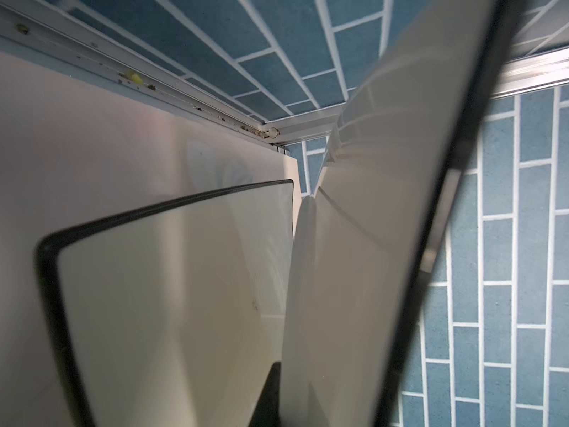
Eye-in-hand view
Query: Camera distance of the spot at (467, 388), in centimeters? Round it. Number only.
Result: 35
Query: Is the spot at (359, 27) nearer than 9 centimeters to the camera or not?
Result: nope
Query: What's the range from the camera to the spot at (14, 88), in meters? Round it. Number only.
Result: 0.09
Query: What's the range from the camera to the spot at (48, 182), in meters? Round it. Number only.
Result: 0.09
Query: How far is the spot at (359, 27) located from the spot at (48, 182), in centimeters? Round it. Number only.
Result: 22
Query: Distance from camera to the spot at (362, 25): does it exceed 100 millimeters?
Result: yep
